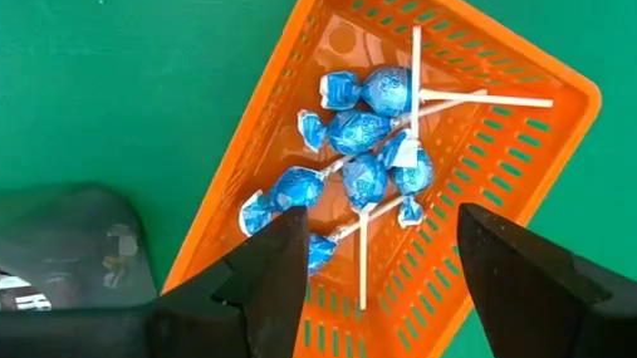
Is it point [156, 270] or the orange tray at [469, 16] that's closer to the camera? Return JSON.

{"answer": "orange tray at [469, 16]"}

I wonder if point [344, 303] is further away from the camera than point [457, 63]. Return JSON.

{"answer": true}

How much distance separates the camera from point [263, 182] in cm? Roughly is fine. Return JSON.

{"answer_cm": 20}

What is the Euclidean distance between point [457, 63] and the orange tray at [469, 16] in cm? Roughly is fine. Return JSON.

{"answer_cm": 5}

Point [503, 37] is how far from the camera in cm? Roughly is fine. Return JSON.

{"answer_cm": 13}

